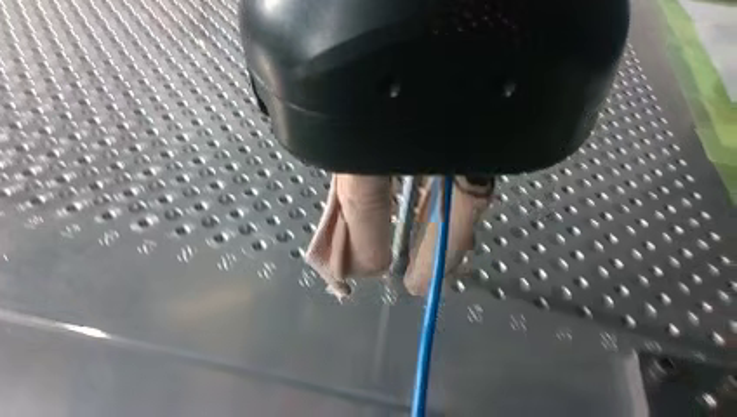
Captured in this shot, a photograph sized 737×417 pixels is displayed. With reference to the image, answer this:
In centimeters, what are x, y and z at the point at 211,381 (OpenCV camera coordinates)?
(-6.3, 6.0, 20.4)

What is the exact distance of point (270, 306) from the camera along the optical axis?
236mm

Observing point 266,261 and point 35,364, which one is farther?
point 266,261

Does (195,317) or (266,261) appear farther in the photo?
(266,261)

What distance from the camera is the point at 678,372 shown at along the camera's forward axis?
0.222 m

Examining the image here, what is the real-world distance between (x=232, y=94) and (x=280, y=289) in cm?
19.7

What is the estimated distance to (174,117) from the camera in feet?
1.159

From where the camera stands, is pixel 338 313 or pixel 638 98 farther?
pixel 638 98

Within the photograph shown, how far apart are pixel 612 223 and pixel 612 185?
1.62 inches

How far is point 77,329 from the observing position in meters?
0.217

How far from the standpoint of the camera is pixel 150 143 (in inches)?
12.88

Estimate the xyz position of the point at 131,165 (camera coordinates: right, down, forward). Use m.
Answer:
(-0.141, -0.034, 0.307)

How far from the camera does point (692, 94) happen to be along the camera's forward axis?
453 millimetres

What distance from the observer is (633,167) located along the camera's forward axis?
353 millimetres

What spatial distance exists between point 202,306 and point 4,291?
85 millimetres

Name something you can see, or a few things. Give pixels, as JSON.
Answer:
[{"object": "blue cable", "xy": [431, 304]}]

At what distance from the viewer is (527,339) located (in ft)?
0.769

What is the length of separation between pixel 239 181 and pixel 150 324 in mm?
111
